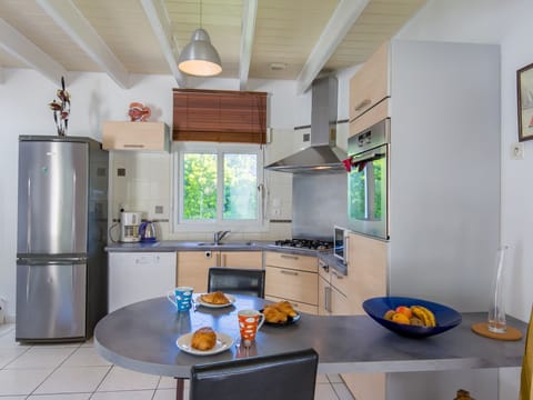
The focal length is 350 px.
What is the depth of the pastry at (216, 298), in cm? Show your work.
Edges: (199, 298), (228, 298)
True size ≈ 14.1 cm
Size in pixels = 228 - 199 = 29 px
Distance from the camera = focal length * true size / size in pixels = 350 * 14.1 / 29 = 170.2 cm
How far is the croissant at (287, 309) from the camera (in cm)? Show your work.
Edges: (279, 301), (295, 316)
True size ≈ 9.4 cm
Size in pixels = sqrt((295 - 279)^2 + (316 - 301)^2) = 22 px
Distance from the camera = focal length * true size / size in pixels = 350 * 9.4 / 22 = 149.5 cm
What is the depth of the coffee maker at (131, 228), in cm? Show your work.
Edges: (130, 211), (130, 242)
True size ≈ 33.6 cm
Size in pixels = 242 - 211 = 31 px
Distance from the camera = focal length * true size / size in pixels = 350 * 33.6 / 31 = 379.4 cm
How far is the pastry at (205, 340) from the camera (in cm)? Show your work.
Edges: (191, 338), (216, 338)
True size ≈ 8.5 cm
Size in pixels = 216 - 191 = 25 px
Distance from the camera = focal length * true size / size in pixels = 350 * 8.5 / 25 = 119.0 cm
